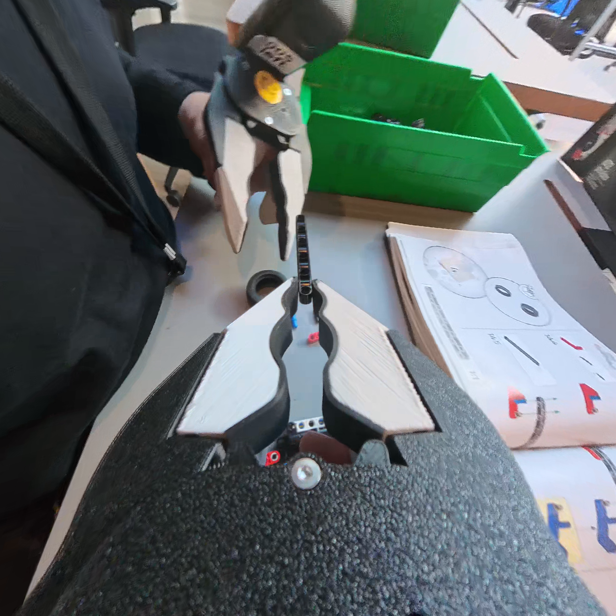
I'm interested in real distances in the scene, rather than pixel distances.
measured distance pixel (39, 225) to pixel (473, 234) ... 44.6 centimeters.
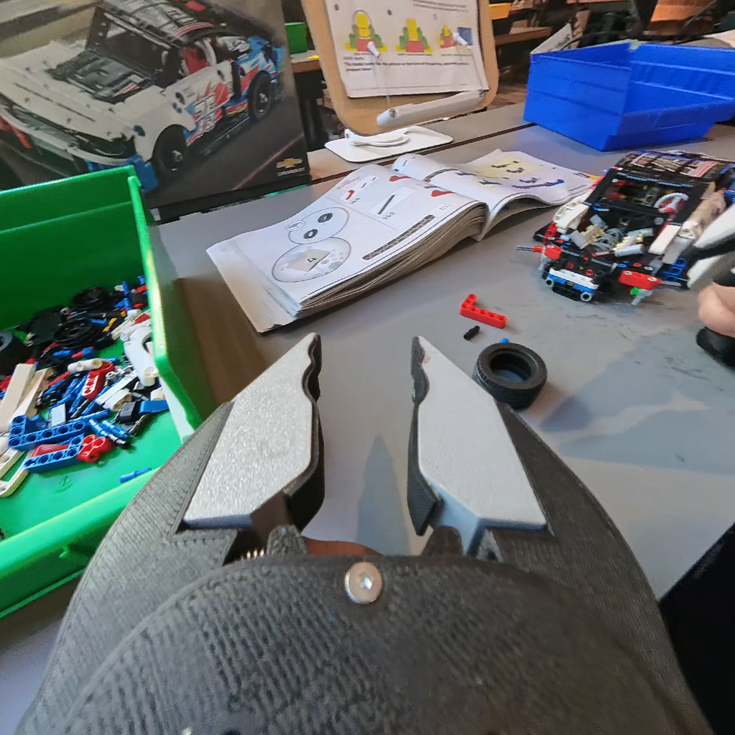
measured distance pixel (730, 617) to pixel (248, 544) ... 20.3 centimeters.
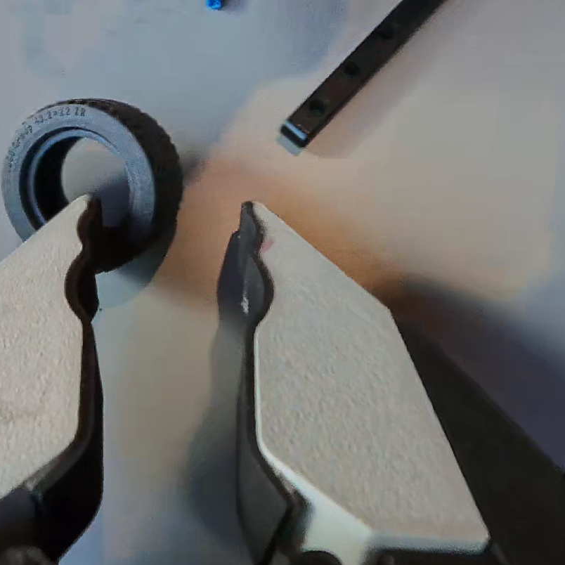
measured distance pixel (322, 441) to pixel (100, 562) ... 9.7 centimeters.
